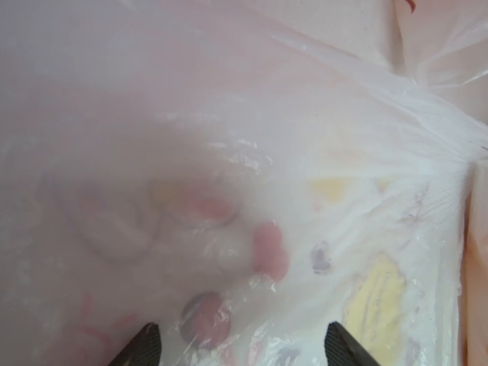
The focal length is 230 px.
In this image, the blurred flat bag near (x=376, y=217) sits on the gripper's right.
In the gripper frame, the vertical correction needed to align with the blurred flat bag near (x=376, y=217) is 1.1 cm up.
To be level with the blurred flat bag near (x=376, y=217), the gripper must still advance 7.3 cm.
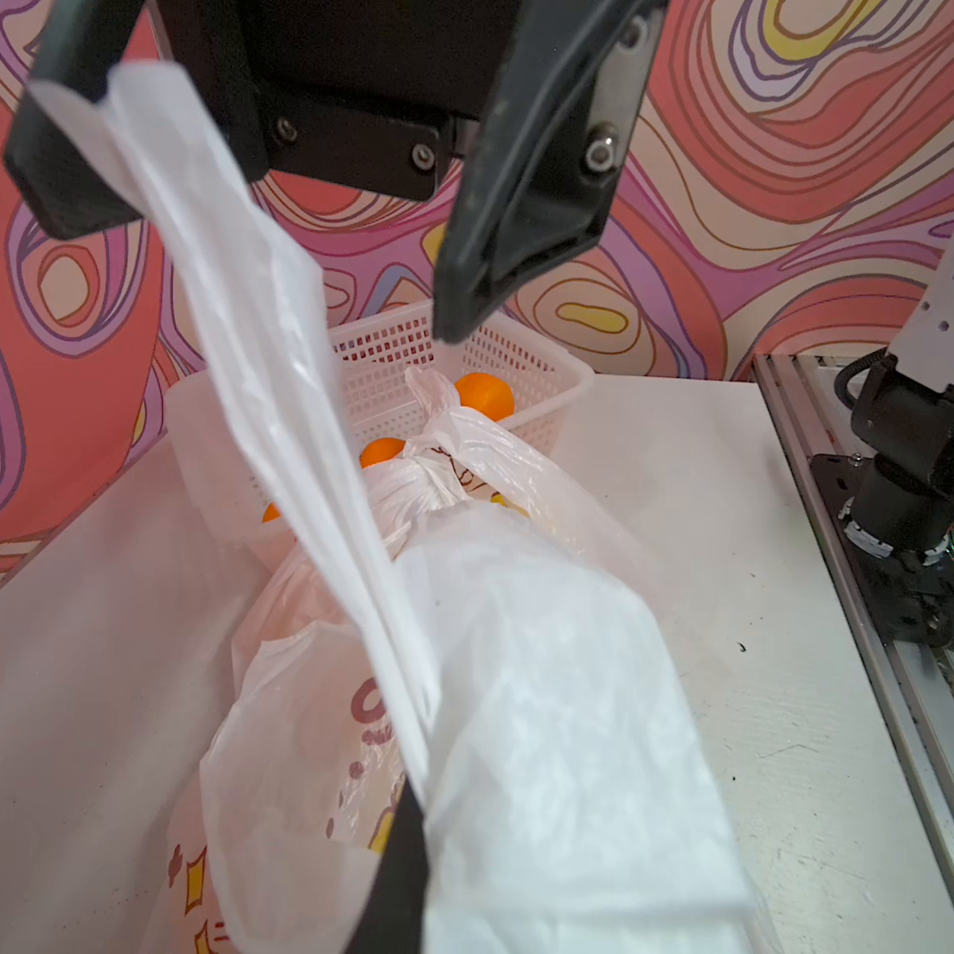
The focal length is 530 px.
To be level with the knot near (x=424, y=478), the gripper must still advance 20.9 cm.
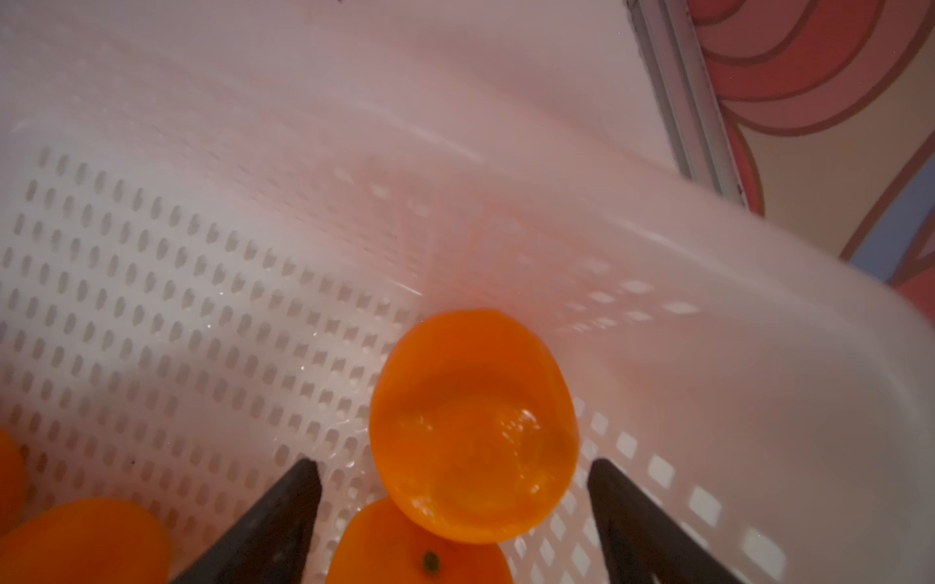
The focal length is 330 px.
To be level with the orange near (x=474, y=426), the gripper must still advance 1.2 cm.
